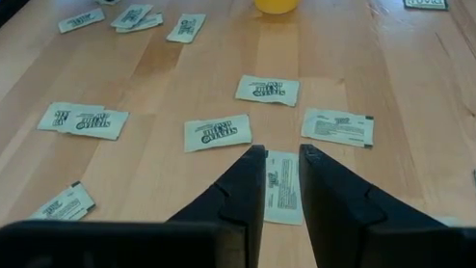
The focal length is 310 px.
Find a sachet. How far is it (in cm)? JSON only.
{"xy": [283, 189], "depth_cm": 25.2}
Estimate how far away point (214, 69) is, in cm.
35.7
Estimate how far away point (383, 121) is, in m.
0.289
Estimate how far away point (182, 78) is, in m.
0.351
